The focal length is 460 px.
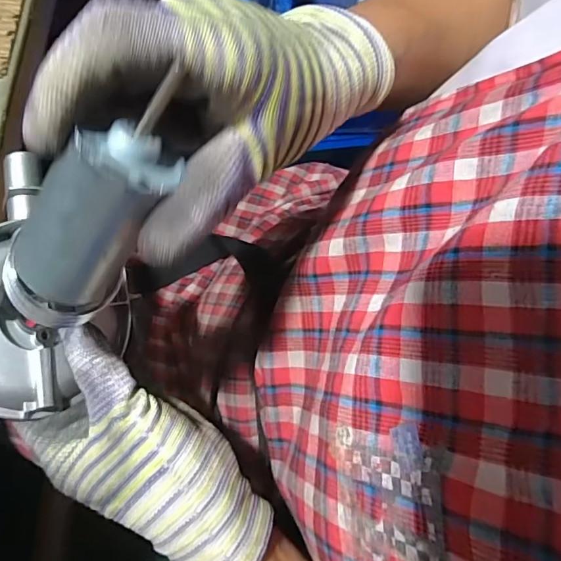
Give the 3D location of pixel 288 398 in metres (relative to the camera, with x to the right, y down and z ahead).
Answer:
(-0.001, 0.062, 0.270)

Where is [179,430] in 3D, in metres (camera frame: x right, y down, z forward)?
(-0.053, 0.073, 0.233)

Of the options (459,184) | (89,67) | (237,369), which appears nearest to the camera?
(89,67)

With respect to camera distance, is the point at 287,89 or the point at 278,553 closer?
the point at 287,89

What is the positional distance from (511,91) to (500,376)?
0.113 metres

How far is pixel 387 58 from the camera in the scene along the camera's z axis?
20.7 centimetres

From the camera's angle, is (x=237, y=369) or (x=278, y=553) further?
(x=237, y=369)

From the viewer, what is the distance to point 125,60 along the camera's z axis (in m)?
0.119

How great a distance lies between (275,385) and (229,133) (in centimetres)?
15.4

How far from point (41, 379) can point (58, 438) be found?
30mm

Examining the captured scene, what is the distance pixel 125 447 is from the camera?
0.220 meters

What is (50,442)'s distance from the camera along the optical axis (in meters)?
0.226

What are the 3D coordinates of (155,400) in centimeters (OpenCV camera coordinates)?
(-6.6, 6.0, 23.4)

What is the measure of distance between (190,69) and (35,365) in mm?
178

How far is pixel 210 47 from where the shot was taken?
0.132 meters

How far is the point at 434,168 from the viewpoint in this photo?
21.2 centimetres

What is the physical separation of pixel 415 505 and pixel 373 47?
0.588 feet

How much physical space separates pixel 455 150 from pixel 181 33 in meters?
0.130

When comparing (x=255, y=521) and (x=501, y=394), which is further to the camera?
(x=255, y=521)

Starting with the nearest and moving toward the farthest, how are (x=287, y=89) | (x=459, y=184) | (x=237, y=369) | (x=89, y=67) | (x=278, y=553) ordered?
(x=89, y=67)
(x=287, y=89)
(x=459, y=184)
(x=278, y=553)
(x=237, y=369)

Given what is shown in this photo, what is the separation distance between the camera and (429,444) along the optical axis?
184mm

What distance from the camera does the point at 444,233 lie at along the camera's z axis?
0.685 ft

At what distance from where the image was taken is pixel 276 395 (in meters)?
0.271
